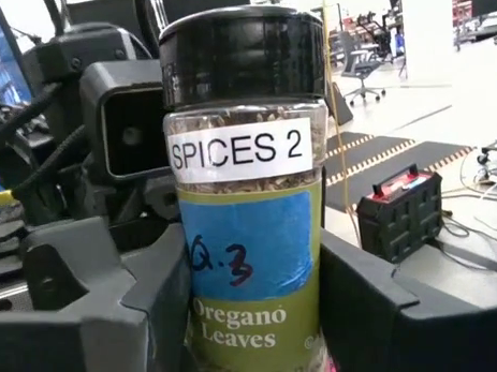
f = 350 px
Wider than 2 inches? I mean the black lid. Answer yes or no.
No.
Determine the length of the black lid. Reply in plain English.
About 1.6 inches.
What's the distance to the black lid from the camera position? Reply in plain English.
Depth: 3.0 inches.
